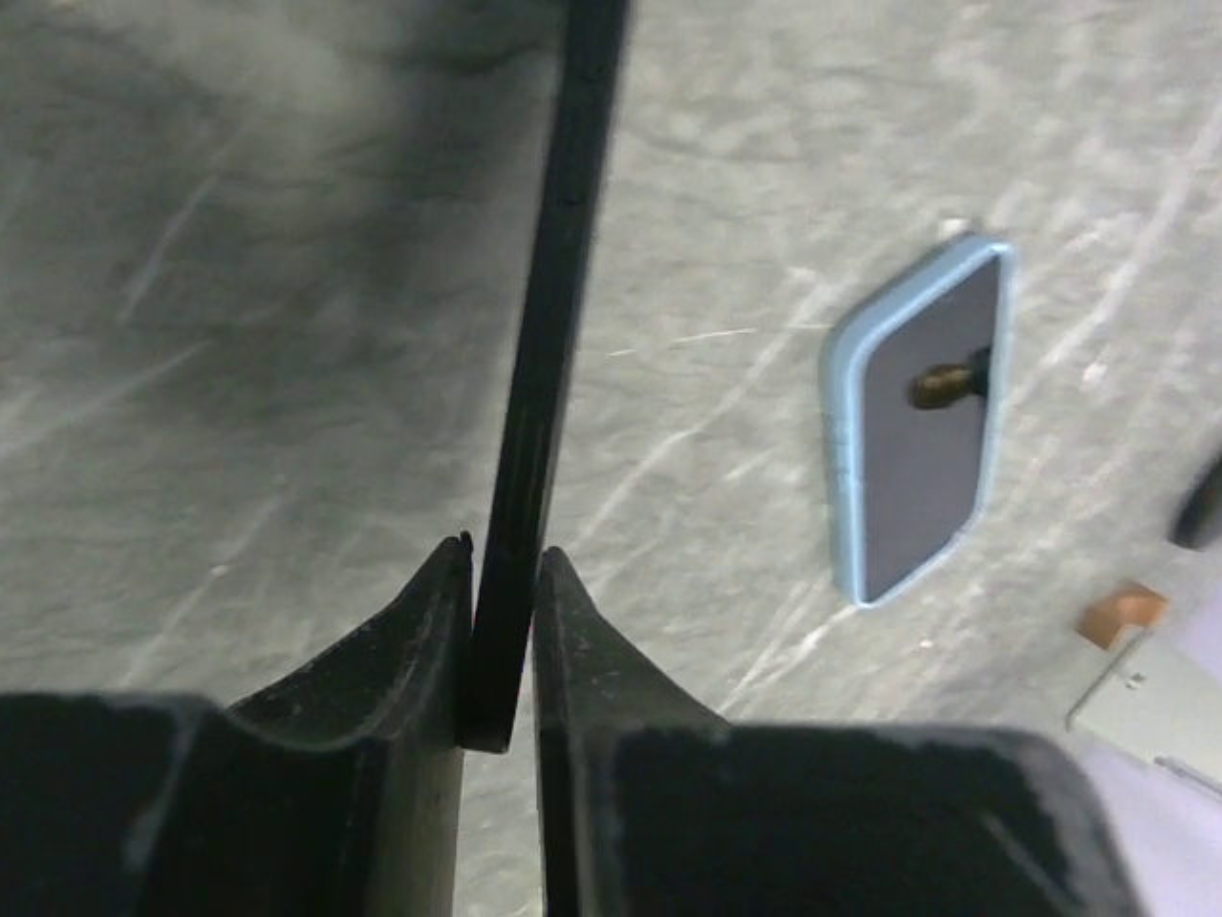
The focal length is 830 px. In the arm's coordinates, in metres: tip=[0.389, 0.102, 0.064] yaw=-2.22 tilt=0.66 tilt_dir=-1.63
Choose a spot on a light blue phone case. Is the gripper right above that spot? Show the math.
Light blue phone case: at (969, 253)
Where the gripper would land: (386, 434)
Offset right in the picture ≈ 0.196 m
Offset up in the picture ≈ 0.016 m
Picture right, in the arm's axes = (cos(yaw), sin(yaw)) = (cos(-2.22), sin(-2.22)) = (-0.605, -0.797)
Picture up, in the arm's axes = (-sin(yaw), cos(yaw)) = (0.797, -0.605)
Move = offset right × picture right + offset up × picture up = 0.196 × (-0.605, -0.797) + 0.016 × (0.797, -0.605) = (-0.106, -0.166) m
New position = tip + move = (0.389, 0.102) + (-0.106, -0.166) = (0.283, -0.064) m
Length of the move = √((-0.106)² + (-0.166)²) = 0.197 m
Lined up (within 0.02 m)? 0.197 ≥ 0.02, so no
